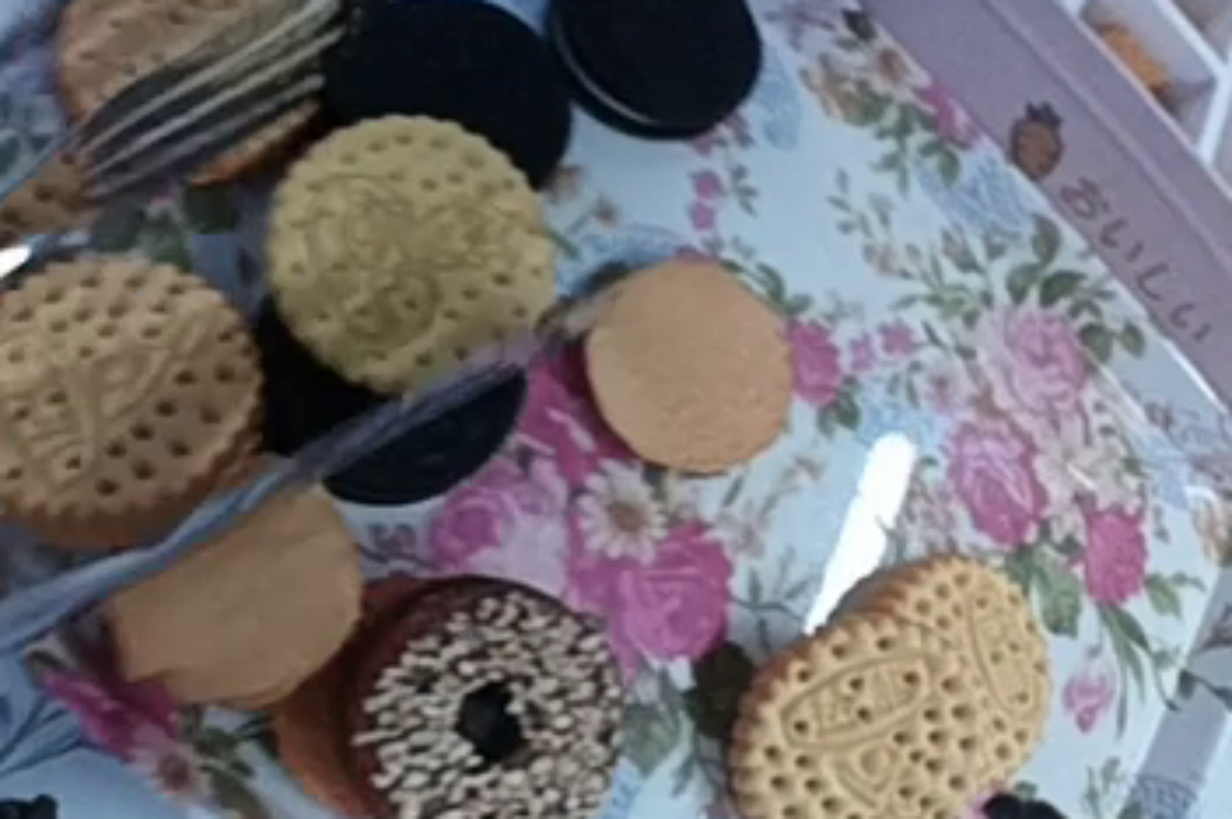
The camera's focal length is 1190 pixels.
Is the golden cookie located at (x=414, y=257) wider than 3 cm in width? True or false?
true
I need the flowered tray located at (x=992, y=404) at the golden cookie. Do I move it left or right in the picture?
left
quick one: in the image, would the flowered tray located at (x=992, y=404) go down or up to get to the golden cookie?
up
